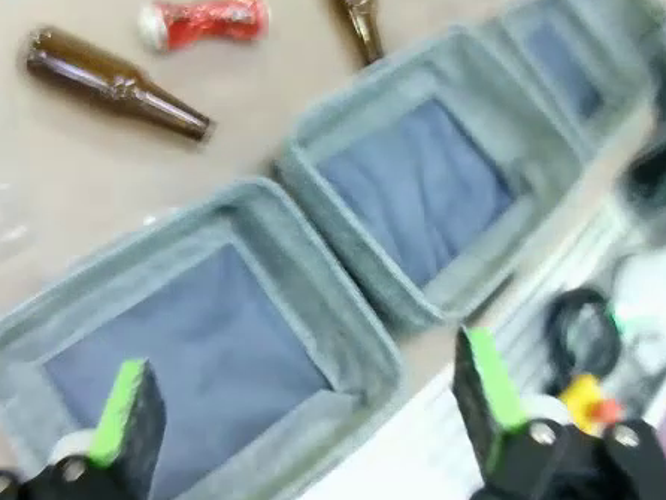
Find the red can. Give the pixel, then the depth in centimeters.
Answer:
(203, 17), 49.8 centimeters

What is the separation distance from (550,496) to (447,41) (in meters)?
0.55

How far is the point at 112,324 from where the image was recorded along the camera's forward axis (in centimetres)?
42.4

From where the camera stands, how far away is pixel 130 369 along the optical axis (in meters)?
0.12

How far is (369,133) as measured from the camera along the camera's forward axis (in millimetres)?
576

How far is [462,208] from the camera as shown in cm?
60.3

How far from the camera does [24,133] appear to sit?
1.430 ft

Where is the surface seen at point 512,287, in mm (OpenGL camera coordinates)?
(211, -45, -612)

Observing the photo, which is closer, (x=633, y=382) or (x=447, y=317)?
(x=447, y=317)

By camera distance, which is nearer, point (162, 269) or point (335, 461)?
point (335, 461)

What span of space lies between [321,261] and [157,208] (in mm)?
159

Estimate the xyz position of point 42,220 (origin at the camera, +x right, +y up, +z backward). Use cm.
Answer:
(-25.3, 2.4, -42.5)

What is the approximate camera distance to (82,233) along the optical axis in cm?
43.8

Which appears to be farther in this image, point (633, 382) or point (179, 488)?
point (633, 382)

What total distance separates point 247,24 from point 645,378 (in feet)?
2.80

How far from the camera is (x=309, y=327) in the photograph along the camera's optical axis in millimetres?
490

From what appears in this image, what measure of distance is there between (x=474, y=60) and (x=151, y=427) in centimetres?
57.5

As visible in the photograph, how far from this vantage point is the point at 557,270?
845 mm
